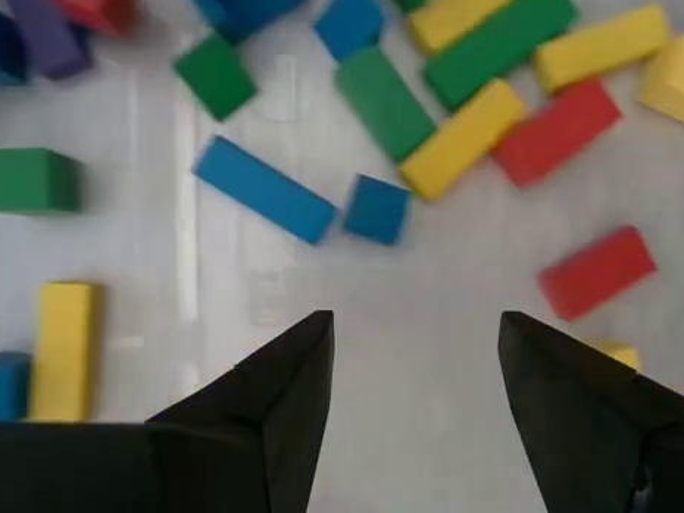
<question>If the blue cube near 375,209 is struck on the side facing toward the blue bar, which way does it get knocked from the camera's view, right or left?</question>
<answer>right</answer>
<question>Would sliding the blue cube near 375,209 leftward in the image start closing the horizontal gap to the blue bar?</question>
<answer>yes</answer>
